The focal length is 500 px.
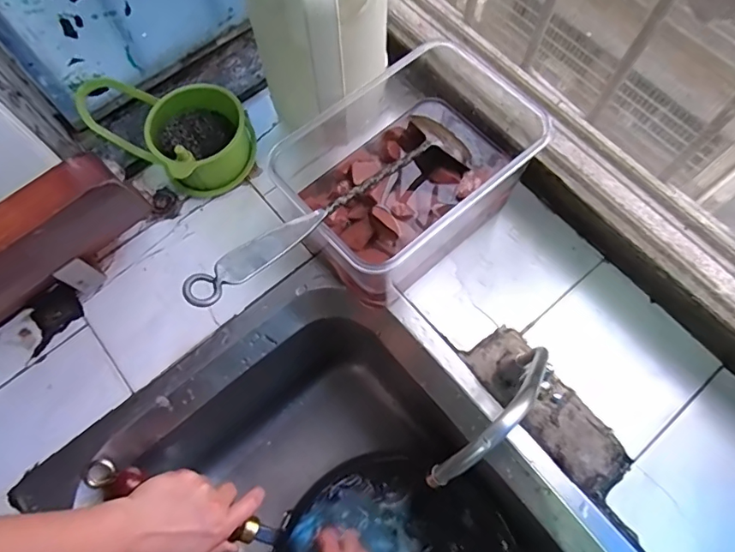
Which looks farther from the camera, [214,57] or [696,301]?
[214,57]

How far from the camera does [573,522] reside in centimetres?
43.9

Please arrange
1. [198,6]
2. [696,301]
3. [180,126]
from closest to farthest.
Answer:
[696,301]
[180,126]
[198,6]

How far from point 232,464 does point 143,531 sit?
0.23 meters

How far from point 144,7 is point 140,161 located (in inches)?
6.35

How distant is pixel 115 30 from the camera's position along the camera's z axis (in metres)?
0.52

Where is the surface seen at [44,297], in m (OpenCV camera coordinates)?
(-0.343, 0.023, 0.527)

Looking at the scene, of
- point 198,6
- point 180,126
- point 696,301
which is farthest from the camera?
point 198,6

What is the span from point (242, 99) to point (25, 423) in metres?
0.41

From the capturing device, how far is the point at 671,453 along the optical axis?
0.46 meters

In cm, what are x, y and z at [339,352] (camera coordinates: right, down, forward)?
(-3.8, 10.5, 67.9)

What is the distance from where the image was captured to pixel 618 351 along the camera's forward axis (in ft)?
1.62

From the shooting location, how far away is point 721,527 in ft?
1.41

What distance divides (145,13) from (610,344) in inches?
23.33

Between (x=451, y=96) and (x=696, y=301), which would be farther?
(x=451, y=96)

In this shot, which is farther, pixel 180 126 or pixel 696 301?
pixel 180 126

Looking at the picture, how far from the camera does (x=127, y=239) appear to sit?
54.5cm

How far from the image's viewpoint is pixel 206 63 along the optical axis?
0.60m

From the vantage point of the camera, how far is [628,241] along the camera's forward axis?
47.2 centimetres

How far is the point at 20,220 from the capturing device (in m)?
0.29

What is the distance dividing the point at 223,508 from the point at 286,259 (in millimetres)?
250

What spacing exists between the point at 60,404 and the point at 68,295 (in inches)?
4.43

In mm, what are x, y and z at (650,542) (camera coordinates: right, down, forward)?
(244, 229, 428)
